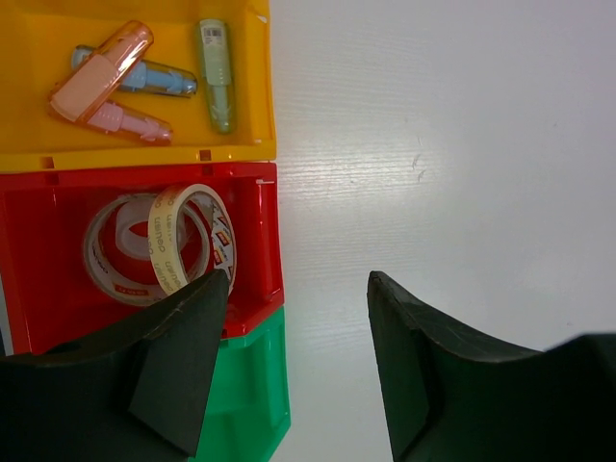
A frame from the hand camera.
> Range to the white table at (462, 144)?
37.8 cm
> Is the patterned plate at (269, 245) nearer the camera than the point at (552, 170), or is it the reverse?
no patterned plate in view
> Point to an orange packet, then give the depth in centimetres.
not in view
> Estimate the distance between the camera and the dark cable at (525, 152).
no dark cable in view
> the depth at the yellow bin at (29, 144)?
25.9 cm
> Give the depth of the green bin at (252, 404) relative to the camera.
35.6 cm
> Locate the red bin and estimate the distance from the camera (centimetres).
(262, 260), 29.8 cm
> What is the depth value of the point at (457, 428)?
6.4 cm
